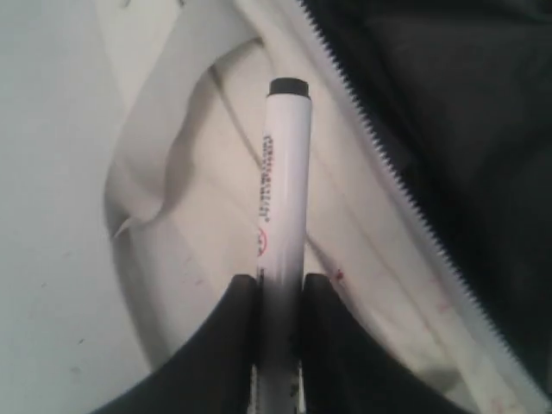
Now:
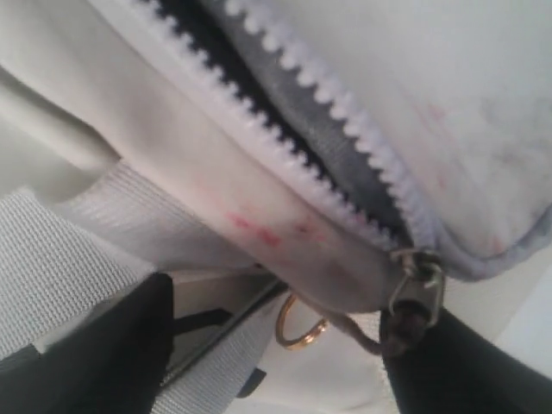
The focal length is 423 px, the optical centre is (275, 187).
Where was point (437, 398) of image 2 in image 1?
on the gripper
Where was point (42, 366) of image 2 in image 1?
on the gripper
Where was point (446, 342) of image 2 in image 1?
on the gripper
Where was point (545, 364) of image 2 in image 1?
out of view
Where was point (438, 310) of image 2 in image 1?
on the gripper
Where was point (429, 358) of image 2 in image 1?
on the gripper
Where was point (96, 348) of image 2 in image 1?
on the gripper
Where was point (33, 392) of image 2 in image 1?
on the gripper
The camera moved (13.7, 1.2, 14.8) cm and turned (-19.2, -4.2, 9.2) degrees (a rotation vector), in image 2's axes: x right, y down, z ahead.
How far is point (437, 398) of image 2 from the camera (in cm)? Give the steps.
In image 1: it moves with the camera, so can't triangulate
Estimated depth ≈ 8.4 cm
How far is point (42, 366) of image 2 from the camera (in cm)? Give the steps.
In image 1: it moves with the camera, so can't triangulate
Estimated depth ≈ 7.0 cm
